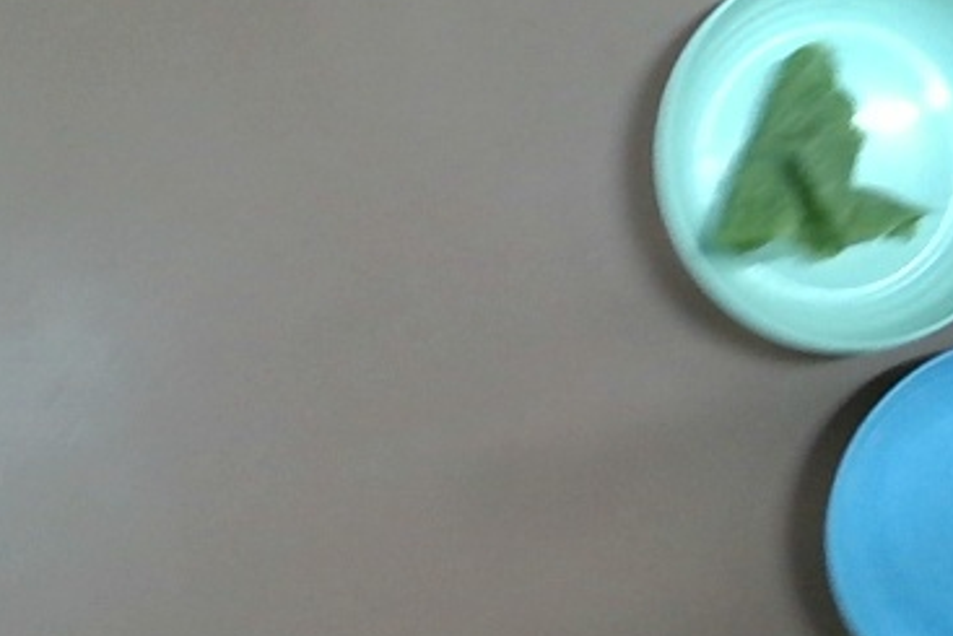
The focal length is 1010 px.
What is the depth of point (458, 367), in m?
0.525
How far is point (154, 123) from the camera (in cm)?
51.4
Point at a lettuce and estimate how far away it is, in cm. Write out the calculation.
Location: (808, 170)
Edge pixels: (709, 225), (864, 135)
Span in pixels = sqrt((864 - 709)^2 + (225 - 135)^2) = 179 px
True span ≈ 9.0 cm
Depth = focal length * true span / span in pixels = 1010 * 9.0 / 179 = 50.8 cm
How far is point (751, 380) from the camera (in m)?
0.530
